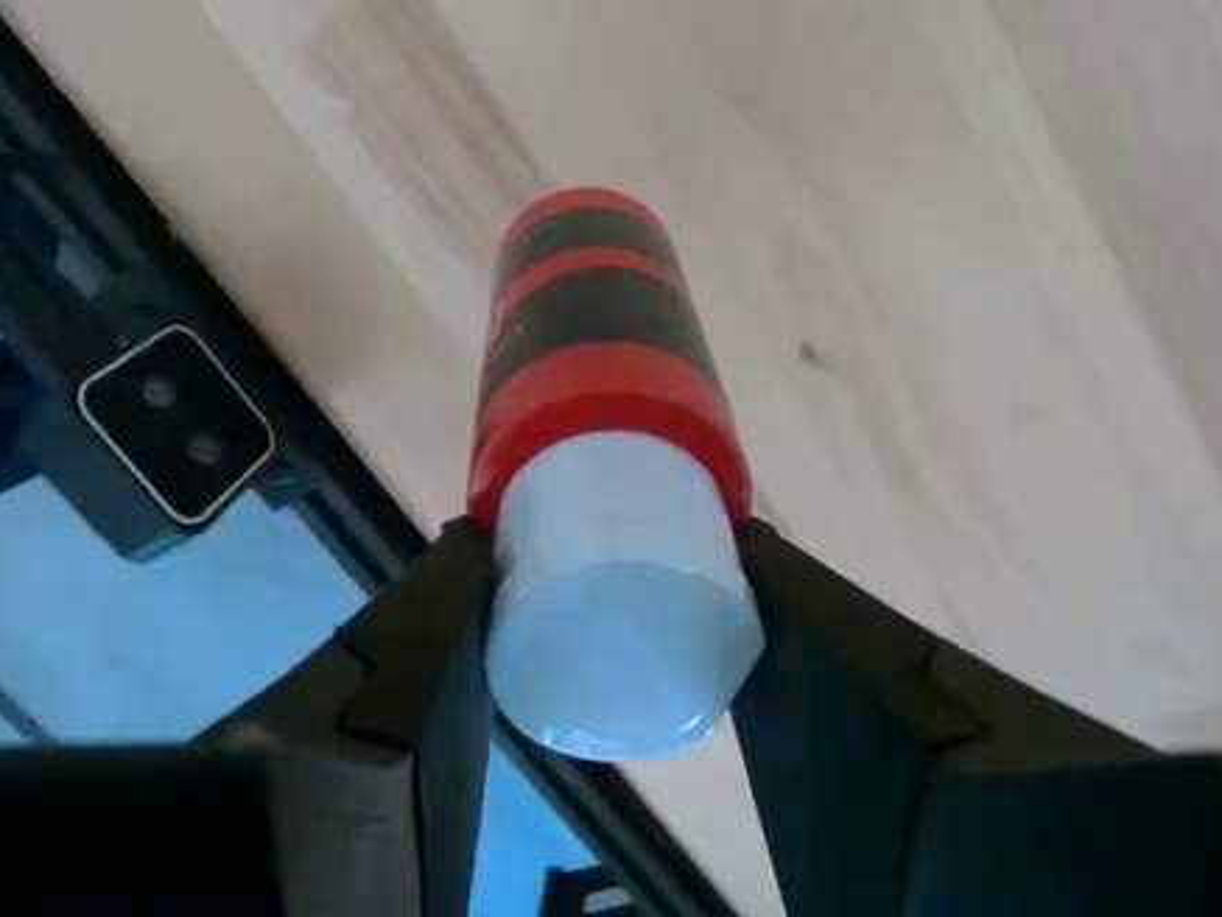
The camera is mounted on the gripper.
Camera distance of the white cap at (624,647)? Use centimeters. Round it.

Estimated at 9 centimetres.

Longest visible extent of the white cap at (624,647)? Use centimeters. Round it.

around 3 centimetres

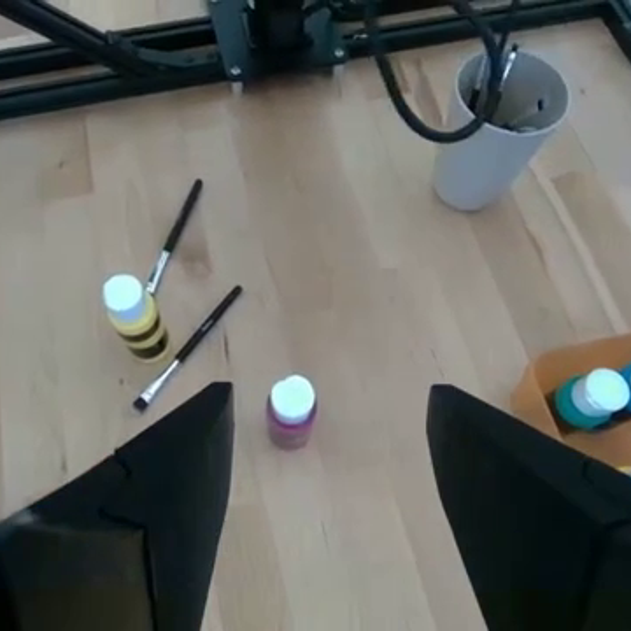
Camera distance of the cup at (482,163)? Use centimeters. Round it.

Estimated at 45 centimetres.

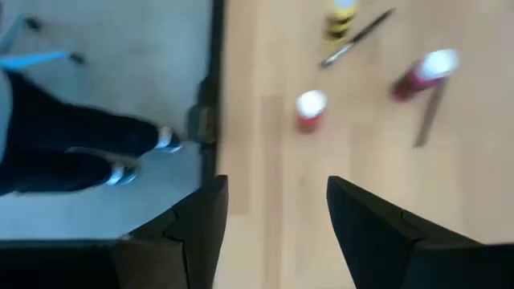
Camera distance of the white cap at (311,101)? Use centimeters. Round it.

Estimated at 29 centimetres.

